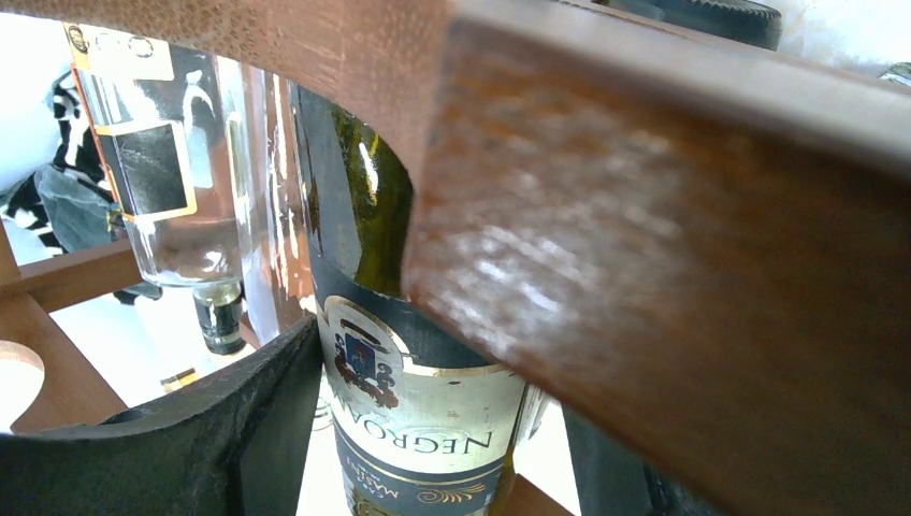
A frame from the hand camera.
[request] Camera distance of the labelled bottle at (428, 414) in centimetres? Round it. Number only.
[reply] 10
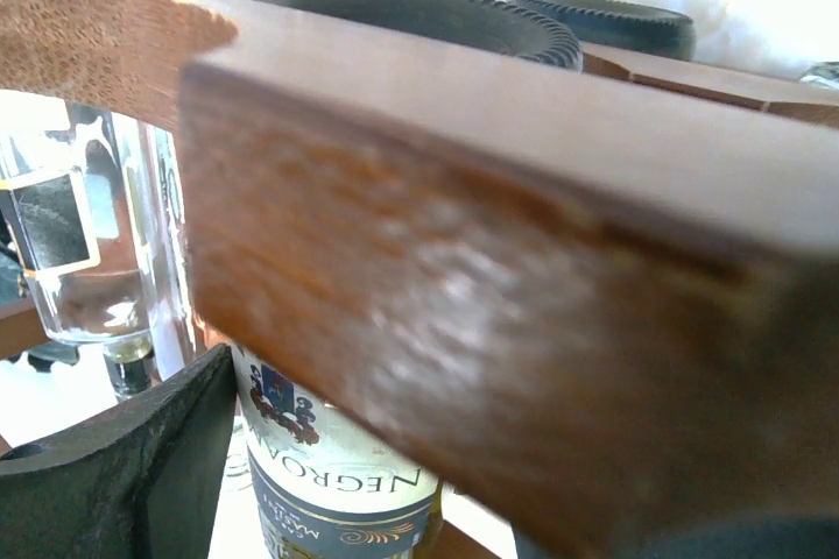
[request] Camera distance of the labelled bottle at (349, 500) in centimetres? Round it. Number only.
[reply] 12
